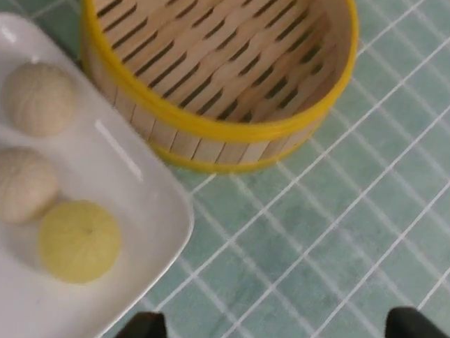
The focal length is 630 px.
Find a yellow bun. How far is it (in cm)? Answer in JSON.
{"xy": [79, 235], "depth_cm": 41.7}
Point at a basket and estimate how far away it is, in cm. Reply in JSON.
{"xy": [219, 17], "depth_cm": 54.9}
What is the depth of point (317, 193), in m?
0.539
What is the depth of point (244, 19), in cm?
55.6
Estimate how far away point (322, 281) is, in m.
0.507
